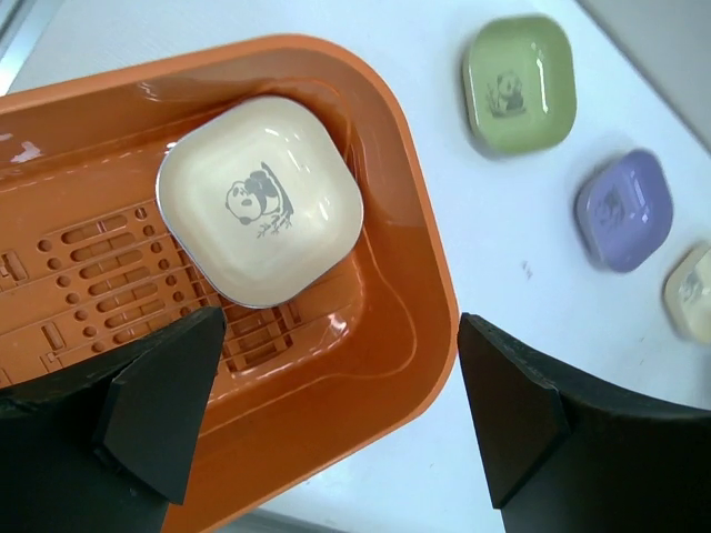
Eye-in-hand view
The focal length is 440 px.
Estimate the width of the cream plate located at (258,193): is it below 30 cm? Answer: Yes.
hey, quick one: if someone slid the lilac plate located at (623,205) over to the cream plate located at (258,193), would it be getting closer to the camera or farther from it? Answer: Closer.
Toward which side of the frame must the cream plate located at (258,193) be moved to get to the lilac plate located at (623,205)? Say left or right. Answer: Right.
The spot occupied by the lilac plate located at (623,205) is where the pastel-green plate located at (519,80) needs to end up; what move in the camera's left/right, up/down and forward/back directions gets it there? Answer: 18.0 cm right / 13.3 cm down / 9.2 cm forward.
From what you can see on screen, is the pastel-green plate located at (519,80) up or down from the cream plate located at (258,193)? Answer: Up.
